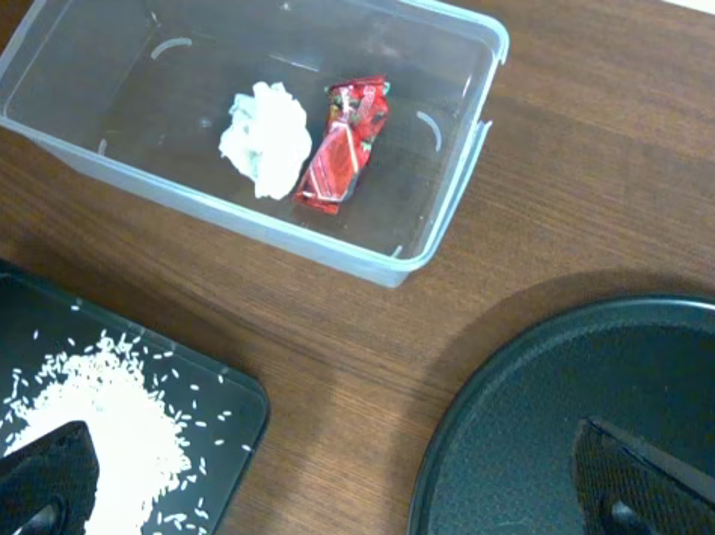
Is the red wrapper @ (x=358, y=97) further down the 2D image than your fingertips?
No.
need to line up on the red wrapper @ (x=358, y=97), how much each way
Right 1.7 centimetres, up 2.6 centimetres.
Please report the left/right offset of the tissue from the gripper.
Left 5.3 centimetres.
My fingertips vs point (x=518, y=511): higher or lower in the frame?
Higher.
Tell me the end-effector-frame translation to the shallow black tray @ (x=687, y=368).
Right 25.3 centimetres, down 14.4 centimetres, forward 21.4 centimetres.
